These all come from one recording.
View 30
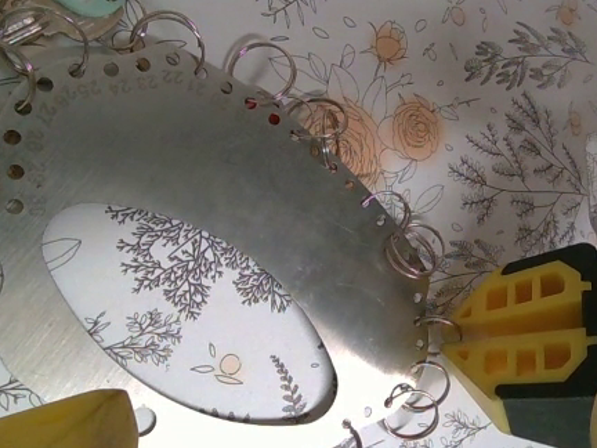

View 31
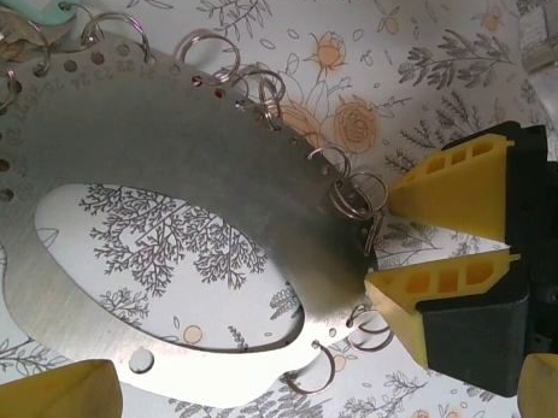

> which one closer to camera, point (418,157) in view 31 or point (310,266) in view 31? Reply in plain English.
In the depth comparison of point (418,157) in view 31 and point (310,266) in view 31, the closer one is point (310,266) in view 31.
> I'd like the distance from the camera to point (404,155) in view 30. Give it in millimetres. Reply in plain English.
The camera is separated from point (404,155) in view 30 by 230 mm.
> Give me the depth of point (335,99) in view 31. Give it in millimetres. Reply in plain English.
Point (335,99) in view 31 appears at a camera distance of 230 mm.
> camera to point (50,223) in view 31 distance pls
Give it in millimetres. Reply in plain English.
Point (50,223) in view 31 has a depth from the camera of 167 mm.
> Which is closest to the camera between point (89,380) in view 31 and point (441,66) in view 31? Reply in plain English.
From the camera's viewpoint, the closer of point (89,380) in view 31 and point (441,66) in view 31 is point (89,380) in view 31.
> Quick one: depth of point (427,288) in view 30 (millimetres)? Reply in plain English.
The camera is separated from point (427,288) in view 30 by 221 mm.
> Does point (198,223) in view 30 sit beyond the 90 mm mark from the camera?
yes
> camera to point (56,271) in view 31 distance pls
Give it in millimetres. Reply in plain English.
The distance from the camera to point (56,271) in view 31 is 167 mm.
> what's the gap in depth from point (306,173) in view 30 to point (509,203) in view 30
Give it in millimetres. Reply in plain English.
The depth gap between point (306,173) in view 30 and the farther point (509,203) in view 30 is 60 mm.
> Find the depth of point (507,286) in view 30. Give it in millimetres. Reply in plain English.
Point (507,286) in view 30 sits 209 mm from the camera.
